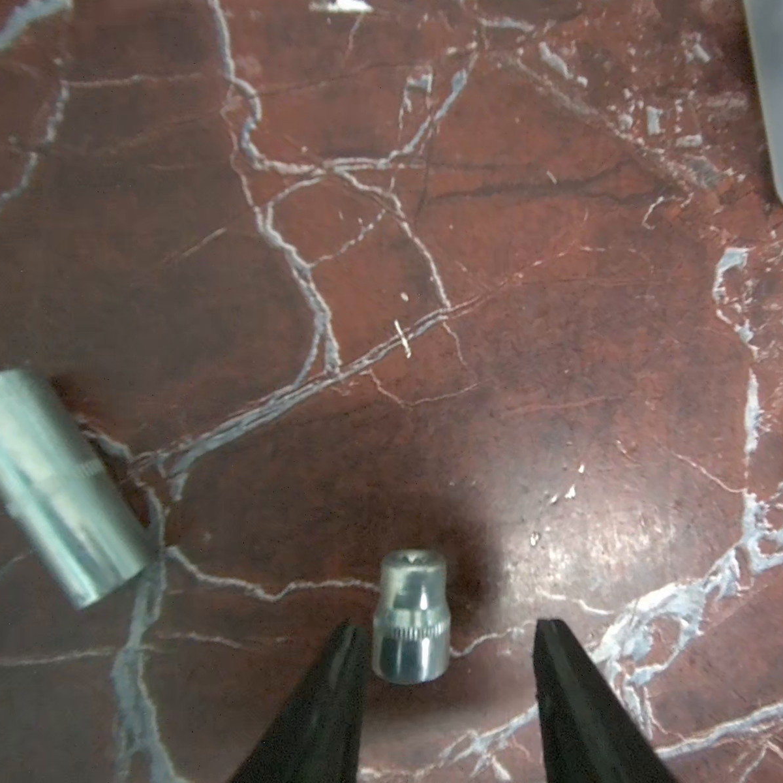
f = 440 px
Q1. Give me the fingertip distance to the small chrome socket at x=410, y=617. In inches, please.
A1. about 0.4 in

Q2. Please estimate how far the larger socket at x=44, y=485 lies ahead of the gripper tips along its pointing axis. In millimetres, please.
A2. about 9 mm

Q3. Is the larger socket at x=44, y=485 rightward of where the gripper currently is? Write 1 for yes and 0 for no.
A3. 0

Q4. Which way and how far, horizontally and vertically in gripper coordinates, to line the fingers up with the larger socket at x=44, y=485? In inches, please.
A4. 3.3 in to the left and 1.2 in up

